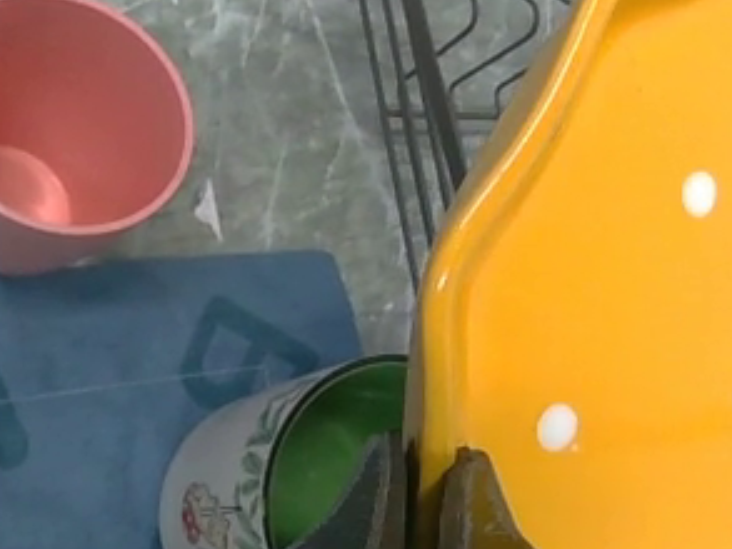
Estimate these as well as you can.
Input: Say whether the pink cup at (53, 123) is located less than 30 cm from the camera that shot this. Yes or no?
Output: No
Input: Quick check: how far is the pink cup at (53, 123) from the spot at pixel (665, 310)? Round it. Reply in plain English.
Output: Around 28 cm, point to point.
Input: Looking at this photo, is the spot at pixel (508, 138) or the spot at pixel (710, 153) farther from where the picture was taken? Reply in plain English.
Output: The spot at pixel (710, 153) is farther.
Input: Can you tell how far the spot at pixel (645, 3) is from the camera? Round it. Reply in plain English.
Output: It's roughly 15 cm from the lens.
Input: please estimate depth for the spot at pixel (705, 325)
Round it. Reply in plain English.
Output: 18 cm.
